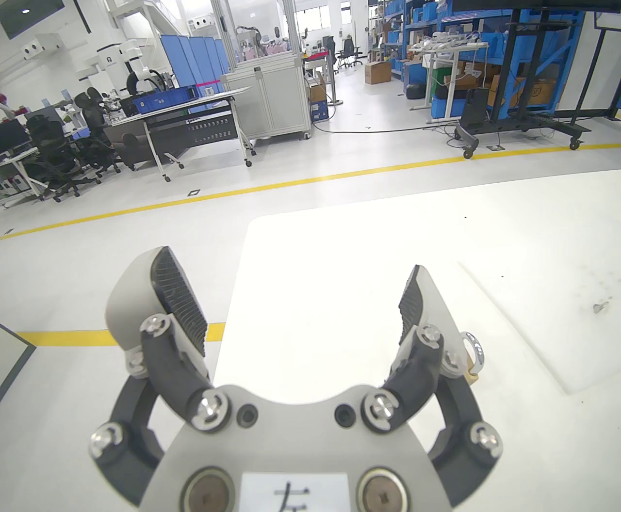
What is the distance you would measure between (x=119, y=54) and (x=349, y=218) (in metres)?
4.375

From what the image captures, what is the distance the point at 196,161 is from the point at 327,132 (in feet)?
5.854

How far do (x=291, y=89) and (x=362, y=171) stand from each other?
151.5 centimetres

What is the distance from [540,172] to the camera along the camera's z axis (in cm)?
160.8

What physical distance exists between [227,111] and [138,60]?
69.20 inches

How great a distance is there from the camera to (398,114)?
3015 millimetres

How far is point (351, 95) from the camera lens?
424.0 centimetres

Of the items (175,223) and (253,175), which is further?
(253,175)

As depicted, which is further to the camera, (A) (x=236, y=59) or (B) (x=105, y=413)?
(A) (x=236, y=59)

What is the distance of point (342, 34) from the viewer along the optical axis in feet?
18.243

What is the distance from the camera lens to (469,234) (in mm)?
376

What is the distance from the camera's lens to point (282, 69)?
8.351ft

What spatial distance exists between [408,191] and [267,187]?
1.219 metres

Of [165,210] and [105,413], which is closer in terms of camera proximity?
[105,413]

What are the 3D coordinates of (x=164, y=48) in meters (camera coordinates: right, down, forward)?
(-2.872, -4.338, 4.512)

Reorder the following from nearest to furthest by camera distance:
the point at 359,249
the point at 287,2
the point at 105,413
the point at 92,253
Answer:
1. the point at 359,249
2. the point at 105,413
3. the point at 92,253
4. the point at 287,2

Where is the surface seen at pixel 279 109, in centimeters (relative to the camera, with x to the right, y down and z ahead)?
(-27.7, -182.1, 282.9)

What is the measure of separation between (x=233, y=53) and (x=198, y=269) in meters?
2.625

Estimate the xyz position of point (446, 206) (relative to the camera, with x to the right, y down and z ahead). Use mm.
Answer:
(274, -94, 434)

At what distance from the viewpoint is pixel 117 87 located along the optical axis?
299.9 cm

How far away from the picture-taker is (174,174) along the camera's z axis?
287.7cm

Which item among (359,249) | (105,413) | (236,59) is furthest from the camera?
(236,59)

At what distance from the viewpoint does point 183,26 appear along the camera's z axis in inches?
194.97
